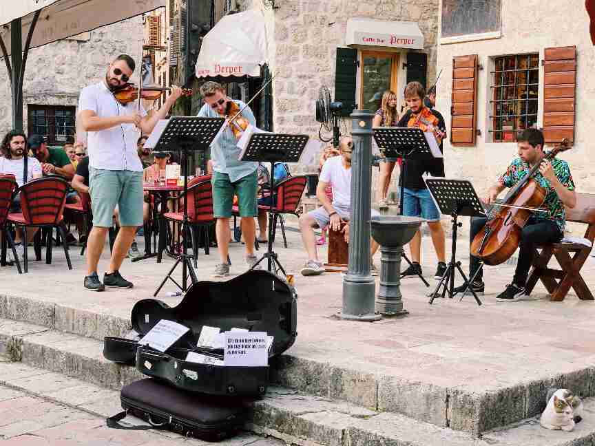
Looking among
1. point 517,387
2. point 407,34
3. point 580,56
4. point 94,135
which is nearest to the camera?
point 517,387

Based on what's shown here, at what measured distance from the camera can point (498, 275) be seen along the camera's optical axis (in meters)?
8.73

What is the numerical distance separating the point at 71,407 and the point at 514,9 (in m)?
9.47

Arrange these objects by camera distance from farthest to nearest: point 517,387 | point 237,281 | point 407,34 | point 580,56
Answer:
point 407,34 > point 580,56 > point 237,281 > point 517,387

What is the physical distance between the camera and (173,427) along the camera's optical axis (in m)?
4.94

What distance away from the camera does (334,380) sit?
4906 millimetres

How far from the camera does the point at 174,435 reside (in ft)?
16.1

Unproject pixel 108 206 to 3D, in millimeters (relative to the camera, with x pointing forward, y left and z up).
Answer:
(7332, 1435, 128)

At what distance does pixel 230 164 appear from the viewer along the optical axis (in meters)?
8.28

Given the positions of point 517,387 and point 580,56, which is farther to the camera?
point 580,56

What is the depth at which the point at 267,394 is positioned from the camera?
5066mm

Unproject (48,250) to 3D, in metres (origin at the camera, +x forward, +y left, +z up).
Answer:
(9.39, 2.42, -0.27)

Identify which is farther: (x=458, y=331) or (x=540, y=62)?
(x=540, y=62)

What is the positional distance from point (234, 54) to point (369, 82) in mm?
2389

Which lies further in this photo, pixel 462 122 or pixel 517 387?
pixel 462 122

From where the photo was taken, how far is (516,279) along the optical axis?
7.39 m

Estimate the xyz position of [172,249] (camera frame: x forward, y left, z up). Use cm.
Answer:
(1040, 135, -29)

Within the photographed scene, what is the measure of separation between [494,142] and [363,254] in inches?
304

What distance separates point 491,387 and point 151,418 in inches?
70.1

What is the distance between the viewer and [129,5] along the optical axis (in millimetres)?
8516

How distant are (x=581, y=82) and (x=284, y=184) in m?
4.24

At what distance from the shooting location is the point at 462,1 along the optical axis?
13.6 meters

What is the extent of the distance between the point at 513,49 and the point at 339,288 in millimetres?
6557
